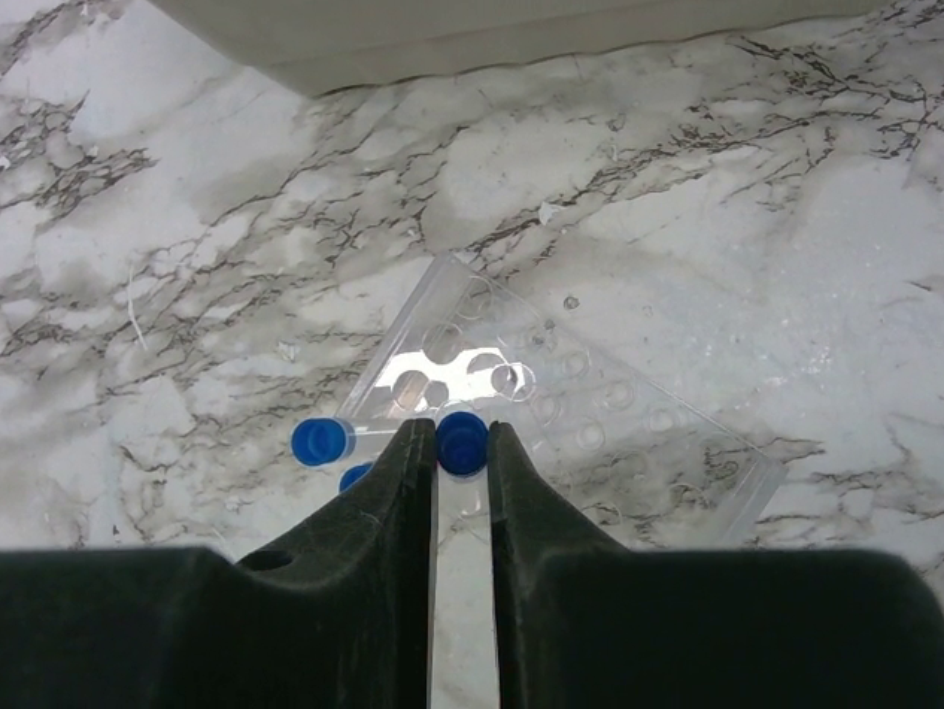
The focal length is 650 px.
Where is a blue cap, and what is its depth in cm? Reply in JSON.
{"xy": [463, 429], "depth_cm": 13.9}
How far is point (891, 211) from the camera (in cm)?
22.4
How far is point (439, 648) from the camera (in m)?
0.25
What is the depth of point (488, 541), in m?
0.25
